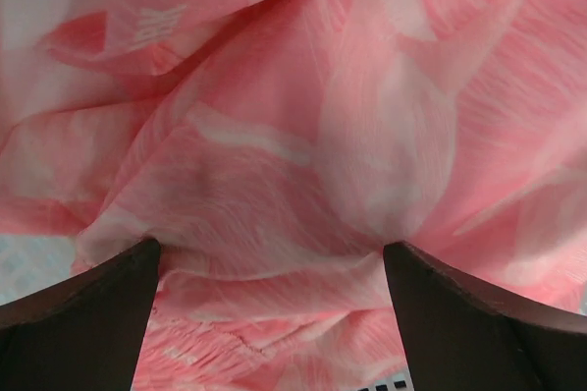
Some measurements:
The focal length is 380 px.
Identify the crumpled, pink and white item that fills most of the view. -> It is a piece of thin, patterned fabric.
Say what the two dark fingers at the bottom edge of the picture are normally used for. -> gripping and holding objects
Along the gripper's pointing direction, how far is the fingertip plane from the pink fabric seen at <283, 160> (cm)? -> Around 0.7 centimeters forward.
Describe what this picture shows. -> A close-up of crumpled pink and white fabric with two dark gripper fingers reaching in from the bottom edge.
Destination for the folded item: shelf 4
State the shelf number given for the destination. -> shelf 4
